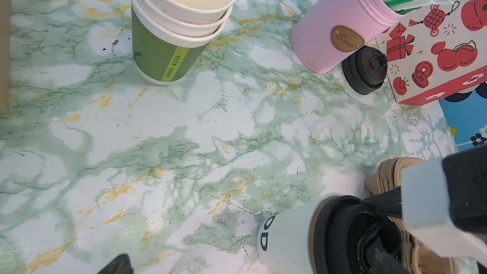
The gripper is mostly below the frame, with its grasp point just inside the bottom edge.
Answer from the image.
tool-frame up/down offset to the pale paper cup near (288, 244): Down 11.2 centimeters.
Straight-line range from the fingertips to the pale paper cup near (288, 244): 15.6 centimeters.
